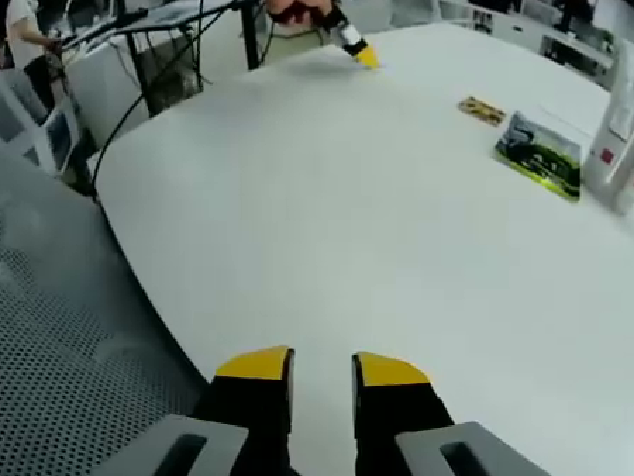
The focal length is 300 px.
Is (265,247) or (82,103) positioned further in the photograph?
(82,103)

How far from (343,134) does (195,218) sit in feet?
0.571

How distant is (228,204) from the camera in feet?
0.796

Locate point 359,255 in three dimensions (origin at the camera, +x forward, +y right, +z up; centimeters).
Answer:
(20.6, 3.0, -1.2)

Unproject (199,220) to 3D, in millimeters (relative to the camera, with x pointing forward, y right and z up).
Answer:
(233, -97, 13)

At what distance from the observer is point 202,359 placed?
6.37 inches

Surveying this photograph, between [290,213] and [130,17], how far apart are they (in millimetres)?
715

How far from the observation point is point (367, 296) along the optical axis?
0.187 m

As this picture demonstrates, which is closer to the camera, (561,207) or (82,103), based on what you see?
(561,207)

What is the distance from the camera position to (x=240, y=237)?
0.725 ft

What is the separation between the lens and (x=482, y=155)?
0.275m

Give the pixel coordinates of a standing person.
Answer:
(26, 24)

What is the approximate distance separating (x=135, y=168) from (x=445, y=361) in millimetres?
346

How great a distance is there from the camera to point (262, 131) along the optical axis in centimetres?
31.4

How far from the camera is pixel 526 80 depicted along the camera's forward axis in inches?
17.54

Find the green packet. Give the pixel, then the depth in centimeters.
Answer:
(537, 152), 27.0 centimeters

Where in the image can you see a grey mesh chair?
[38,341]

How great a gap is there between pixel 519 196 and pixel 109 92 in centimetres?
176.4

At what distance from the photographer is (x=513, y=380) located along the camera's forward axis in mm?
140

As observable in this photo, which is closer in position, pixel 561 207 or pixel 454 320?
pixel 454 320
